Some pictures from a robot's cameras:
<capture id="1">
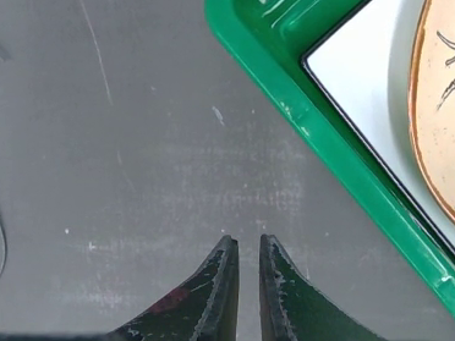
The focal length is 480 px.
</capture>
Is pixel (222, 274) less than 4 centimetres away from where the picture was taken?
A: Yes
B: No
B: No

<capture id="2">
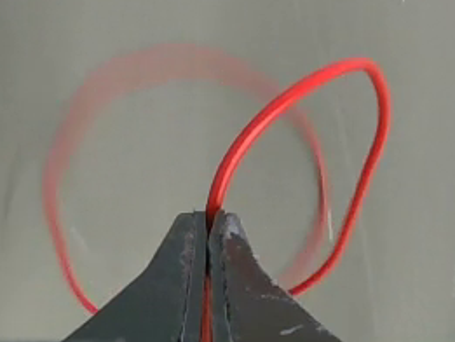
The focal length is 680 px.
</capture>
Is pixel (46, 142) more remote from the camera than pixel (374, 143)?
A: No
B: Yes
A: No

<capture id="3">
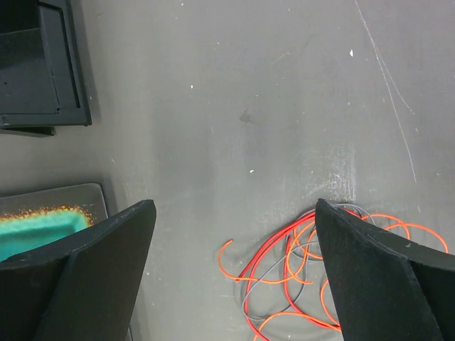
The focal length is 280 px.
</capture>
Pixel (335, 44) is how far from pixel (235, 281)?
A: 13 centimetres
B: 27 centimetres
B: 27 centimetres

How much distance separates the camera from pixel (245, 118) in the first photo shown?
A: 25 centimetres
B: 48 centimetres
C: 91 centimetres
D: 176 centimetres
A: 25 centimetres

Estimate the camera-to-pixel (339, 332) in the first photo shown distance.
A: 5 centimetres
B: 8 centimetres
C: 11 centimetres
B: 8 centimetres

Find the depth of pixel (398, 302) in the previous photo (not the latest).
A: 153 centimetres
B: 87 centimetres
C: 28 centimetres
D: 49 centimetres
D: 49 centimetres

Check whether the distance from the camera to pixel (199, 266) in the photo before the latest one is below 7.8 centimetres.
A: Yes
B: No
B: No

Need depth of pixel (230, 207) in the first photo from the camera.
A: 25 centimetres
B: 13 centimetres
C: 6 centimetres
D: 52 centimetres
A: 25 centimetres

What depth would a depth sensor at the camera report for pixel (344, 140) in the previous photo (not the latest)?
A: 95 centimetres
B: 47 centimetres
B: 47 centimetres

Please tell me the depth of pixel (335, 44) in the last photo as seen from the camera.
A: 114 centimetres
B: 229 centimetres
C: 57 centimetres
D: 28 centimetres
D: 28 centimetres

